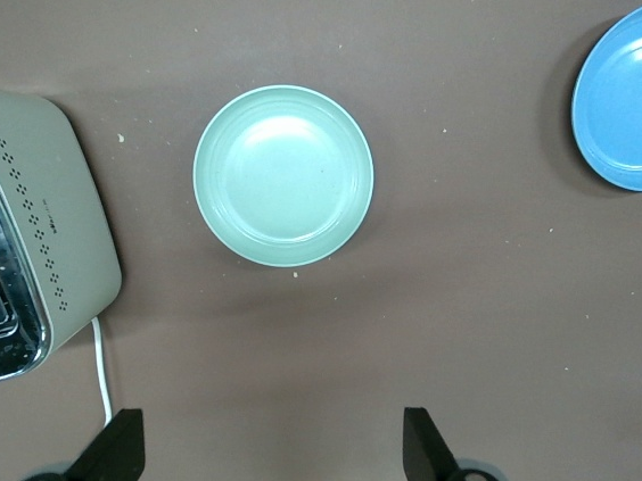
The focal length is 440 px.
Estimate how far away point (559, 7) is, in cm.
46.6
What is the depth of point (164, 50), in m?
0.472
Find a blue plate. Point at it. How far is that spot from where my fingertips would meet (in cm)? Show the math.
Where the fingertips would meet: pixel (275, 417), depth ≈ 16.4 cm
Blue plate: pixel (619, 89), depth ≈ 47.8 cm
Ahead = object depth - fingertip depth = 47.8 - 16.4 = 31.4 cm
Right of the fingertips ≈ 35.7 cm
Down from the fingertips ≈ -23.9 cm
Distance = √(ahead² + right² + down²) = √(31.4² + 35.7² + (-23.9)²) = 53.2 cm
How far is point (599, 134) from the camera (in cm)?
49.0
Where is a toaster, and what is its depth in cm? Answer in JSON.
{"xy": [11, 171], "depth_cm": 35.5}
